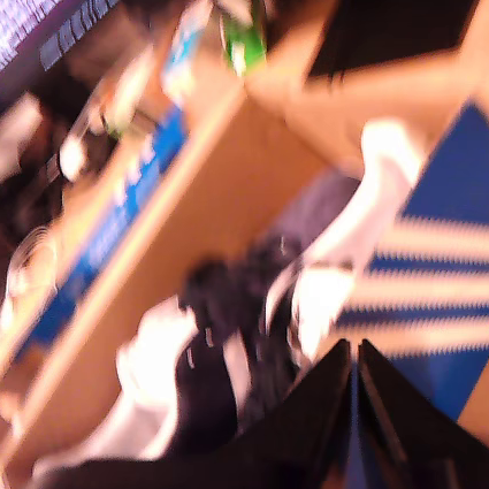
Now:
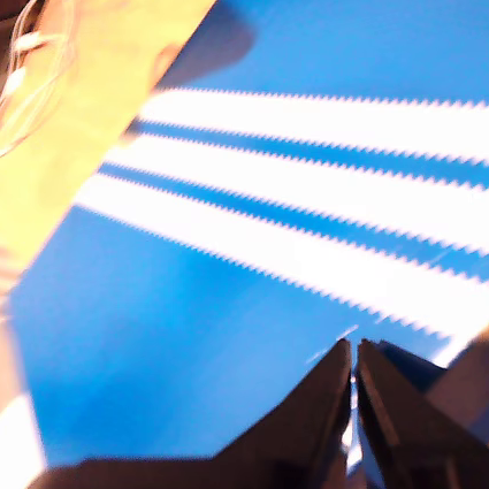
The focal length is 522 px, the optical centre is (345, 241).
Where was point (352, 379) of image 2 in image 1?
on the gripper
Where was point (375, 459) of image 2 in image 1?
on the gripper
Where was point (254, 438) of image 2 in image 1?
on the gripper
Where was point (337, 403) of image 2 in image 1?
on the gripper
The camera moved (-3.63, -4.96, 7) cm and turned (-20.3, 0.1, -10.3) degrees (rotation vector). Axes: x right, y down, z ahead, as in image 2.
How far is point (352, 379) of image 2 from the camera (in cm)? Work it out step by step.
In image 1: it moves with the camera, so can't triangulate
Depth ≈ 11.7 cm
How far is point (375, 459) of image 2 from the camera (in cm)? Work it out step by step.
In image 1: it moves with the camera, so can't triangulate
Depth ≈ 10.0 cm
